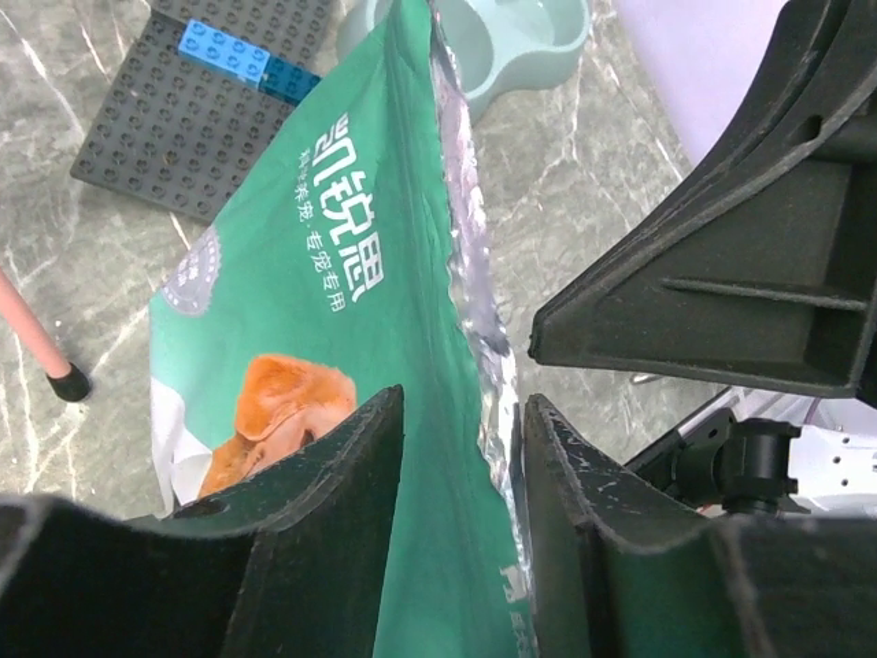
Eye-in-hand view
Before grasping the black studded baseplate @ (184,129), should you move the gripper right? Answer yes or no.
no

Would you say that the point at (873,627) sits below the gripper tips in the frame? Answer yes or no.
yes

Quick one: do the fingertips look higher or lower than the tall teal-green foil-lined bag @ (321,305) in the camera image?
lower

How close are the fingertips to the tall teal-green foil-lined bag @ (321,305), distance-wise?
3.2 in

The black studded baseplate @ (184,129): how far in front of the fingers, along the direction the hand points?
13.1 in

